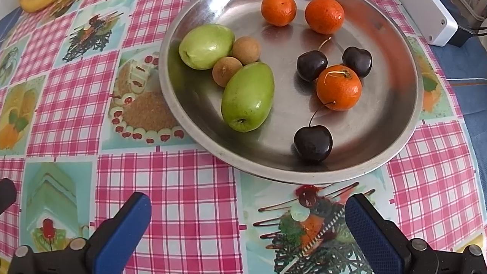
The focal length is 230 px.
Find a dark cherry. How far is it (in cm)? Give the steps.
Location: (313, 143)
Opposite edges: (293, 145), (332, 145)
Size in pixels = 332 − 293 = 39 px
Real size ≈ 2.8 cm
Depth = focal length × real size ÷ size in pixels = 230 × 2.8 ÷ 39 = 16.5 cm
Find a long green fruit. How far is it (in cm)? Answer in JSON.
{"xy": [248, 97], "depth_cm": 16.0}
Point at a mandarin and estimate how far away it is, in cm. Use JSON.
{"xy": [338, 88], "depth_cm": 16.4}
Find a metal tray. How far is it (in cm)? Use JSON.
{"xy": [386, 131], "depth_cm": 16.1}
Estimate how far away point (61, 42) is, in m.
0.252
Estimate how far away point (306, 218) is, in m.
0.153
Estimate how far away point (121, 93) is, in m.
0.207
